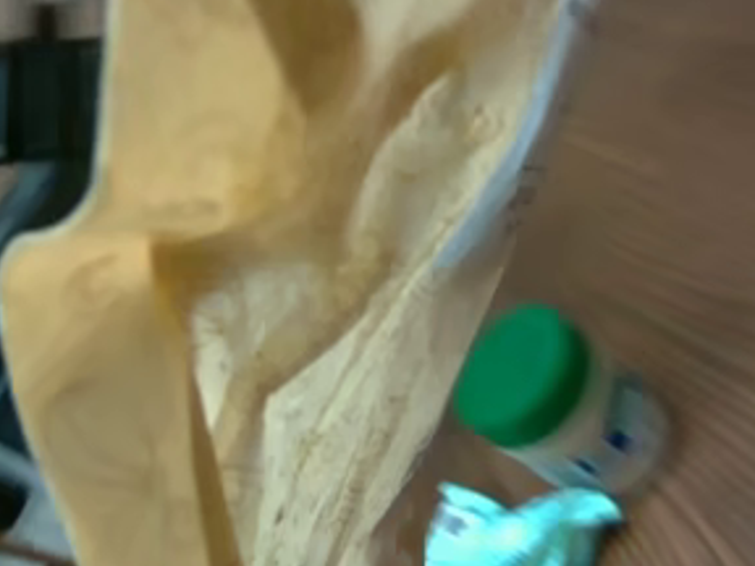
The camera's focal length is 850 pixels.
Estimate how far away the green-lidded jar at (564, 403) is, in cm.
37.5
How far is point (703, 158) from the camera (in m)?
0.488
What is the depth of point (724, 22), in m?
0.546
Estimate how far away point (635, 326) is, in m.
0.454
